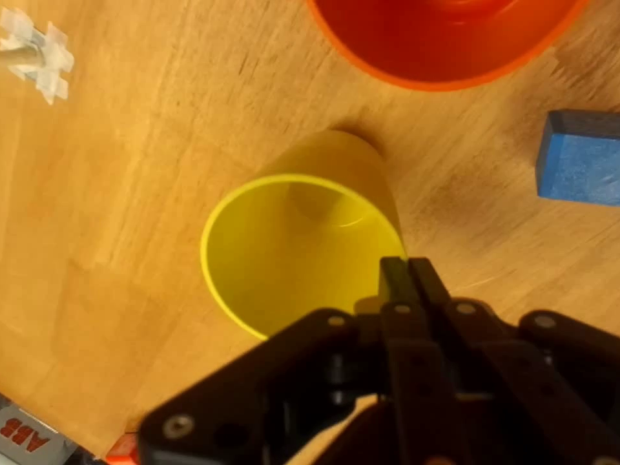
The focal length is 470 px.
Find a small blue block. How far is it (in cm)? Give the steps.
Pixel: (595, 162)
Endpoints: (588, 203), (598, 112)
Apparent size = √((598 − 588)² + (203 − 112)²) = 92 px
True size ≈ 3.8 cm
Depth = focal length × true size / apparent size = 470 × 3.8 / 92 = 19.4 cm
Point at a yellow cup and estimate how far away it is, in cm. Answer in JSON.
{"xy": [291, 246], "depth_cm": 22.5}
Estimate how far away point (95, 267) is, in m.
0.36
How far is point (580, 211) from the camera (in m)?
0.22
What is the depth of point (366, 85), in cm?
22.4
